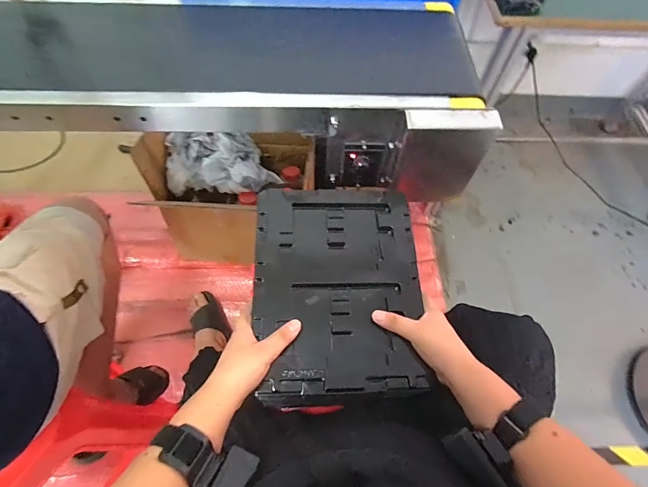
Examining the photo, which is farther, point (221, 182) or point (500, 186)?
point (500, 186)

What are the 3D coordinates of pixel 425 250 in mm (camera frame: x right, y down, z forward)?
(352, 23, 1284)

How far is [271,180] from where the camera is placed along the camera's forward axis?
1.051m

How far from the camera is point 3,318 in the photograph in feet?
1.601

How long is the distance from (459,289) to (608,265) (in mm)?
559

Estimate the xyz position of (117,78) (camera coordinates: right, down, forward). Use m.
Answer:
(-0.504, -0.401, 0.901)

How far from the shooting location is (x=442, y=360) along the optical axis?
1.402 feet

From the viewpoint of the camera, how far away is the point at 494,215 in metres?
1.403

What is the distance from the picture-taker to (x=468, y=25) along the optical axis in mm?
1307

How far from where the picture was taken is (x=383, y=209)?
21.61 inches

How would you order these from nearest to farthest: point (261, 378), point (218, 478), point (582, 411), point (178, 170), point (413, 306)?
1. point (218, 478)
2. point (261, 378)
3. point (413, 306)
4. point (178, 170)
5. point (582, 411)

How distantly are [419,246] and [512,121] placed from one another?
2.656 ft

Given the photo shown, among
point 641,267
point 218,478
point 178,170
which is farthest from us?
point 641,267

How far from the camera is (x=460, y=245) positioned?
4.397ft

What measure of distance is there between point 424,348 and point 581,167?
1573mm

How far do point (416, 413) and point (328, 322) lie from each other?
0.150 metres

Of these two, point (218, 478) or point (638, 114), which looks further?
point (638, 114)

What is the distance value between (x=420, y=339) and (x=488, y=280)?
97.2 centimetres

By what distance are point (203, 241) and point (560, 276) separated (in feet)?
4.053

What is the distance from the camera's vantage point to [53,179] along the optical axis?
4.808 feet

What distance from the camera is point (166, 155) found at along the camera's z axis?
1.013 metres

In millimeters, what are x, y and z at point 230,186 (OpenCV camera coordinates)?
(-253, -154, 1005)

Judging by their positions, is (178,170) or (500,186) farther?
(500,186)
